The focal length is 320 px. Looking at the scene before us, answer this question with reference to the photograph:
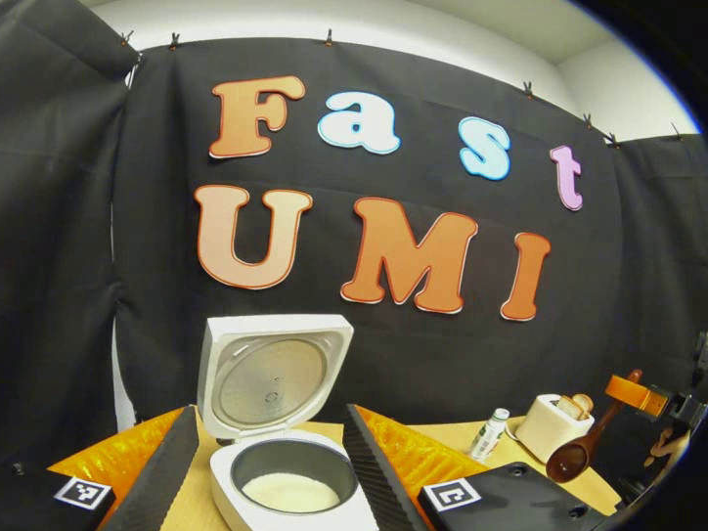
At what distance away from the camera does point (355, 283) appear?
0.83 m

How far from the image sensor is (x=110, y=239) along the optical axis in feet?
2.37

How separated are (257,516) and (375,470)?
1.108ft

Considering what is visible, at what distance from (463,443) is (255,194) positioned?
38.14 inches

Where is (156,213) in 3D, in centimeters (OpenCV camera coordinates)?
(-55.8, -18.4, 76.5)

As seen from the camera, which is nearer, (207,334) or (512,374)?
(207,334)

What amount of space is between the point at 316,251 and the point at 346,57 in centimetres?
73.6

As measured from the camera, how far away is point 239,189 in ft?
2.58

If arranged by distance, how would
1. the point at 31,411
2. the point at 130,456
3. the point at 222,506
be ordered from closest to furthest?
1. the point at 130,456
2. the point at 222,506
3. the point at 31,411

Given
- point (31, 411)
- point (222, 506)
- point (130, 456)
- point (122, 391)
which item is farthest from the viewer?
point (122, 391)

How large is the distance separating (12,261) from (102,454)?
66.8 centimetres

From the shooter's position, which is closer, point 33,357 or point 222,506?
point 222,506

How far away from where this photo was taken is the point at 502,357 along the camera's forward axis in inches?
35.81

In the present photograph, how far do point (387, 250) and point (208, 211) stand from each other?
50.3 cm

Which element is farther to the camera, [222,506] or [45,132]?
[45,132]

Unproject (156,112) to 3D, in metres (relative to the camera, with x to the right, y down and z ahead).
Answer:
(-0.569, -0.570, 0.728)

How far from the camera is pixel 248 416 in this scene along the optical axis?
1.357ft

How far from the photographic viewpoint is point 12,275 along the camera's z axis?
0.35 m

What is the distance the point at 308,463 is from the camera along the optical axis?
442mm

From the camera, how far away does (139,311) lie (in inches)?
30.54

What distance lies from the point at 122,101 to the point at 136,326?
0.86 meters

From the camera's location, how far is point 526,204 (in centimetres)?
89.2

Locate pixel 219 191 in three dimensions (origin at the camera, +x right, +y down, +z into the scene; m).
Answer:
(-0.357, -0.239, 0.780)
